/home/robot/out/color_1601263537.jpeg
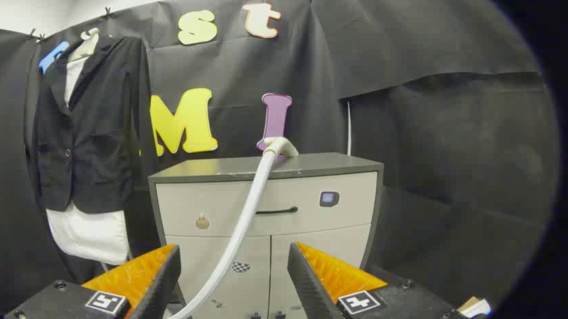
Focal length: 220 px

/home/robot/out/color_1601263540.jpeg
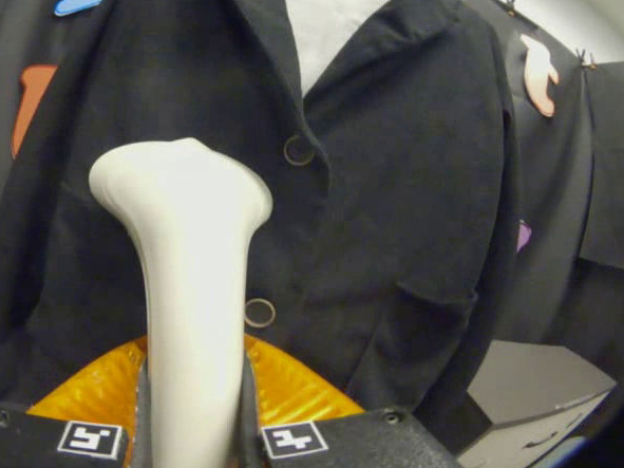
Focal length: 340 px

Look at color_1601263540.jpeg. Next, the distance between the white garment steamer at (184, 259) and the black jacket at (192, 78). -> 16.4 centimeters
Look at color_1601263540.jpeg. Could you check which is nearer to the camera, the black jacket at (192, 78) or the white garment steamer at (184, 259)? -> The white garment steamer
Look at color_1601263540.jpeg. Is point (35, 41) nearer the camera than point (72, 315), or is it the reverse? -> Point (72, 315)
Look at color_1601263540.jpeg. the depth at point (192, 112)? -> 20.5 centimeters
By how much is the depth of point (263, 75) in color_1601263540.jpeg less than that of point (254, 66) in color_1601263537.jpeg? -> 71.7 centimeters
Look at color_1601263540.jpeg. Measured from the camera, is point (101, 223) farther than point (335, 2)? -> No
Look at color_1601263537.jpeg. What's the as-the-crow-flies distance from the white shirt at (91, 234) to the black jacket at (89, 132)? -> 32.5 centimeters
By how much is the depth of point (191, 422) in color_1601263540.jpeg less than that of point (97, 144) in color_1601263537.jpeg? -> 32.2 centimeters
